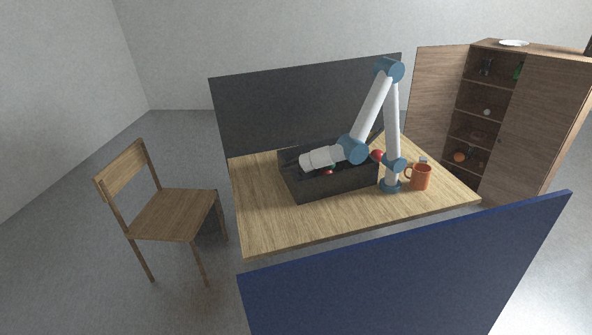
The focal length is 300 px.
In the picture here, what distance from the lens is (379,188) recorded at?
4.544 feet

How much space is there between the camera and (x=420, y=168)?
1384 millimetres

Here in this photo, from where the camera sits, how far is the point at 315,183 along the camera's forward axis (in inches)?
50.93

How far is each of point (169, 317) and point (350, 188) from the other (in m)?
1.31

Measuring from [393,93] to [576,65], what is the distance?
132.3 cm

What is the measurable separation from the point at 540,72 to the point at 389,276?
1.67 meters

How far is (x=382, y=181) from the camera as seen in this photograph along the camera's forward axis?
4.532ft

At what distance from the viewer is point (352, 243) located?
2.13 meters

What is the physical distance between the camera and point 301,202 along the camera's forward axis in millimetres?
1324

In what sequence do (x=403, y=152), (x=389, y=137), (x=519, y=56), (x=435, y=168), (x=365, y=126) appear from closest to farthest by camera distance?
(x=365, y=126) → (x=389, y=137) → (x=435, y=168) → (x=403, y=152) → (x=519, y=56)

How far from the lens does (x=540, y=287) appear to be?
5.817 ft

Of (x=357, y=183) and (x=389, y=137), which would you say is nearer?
(x=389, y=137)

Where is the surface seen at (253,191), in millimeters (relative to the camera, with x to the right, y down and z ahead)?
(-204, 115, 1427)

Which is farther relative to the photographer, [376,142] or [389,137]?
[376,142]

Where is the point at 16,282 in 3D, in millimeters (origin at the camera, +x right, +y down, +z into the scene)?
(-1878, 771, 2014)

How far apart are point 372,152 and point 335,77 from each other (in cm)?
46.5

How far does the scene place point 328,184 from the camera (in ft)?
4.33
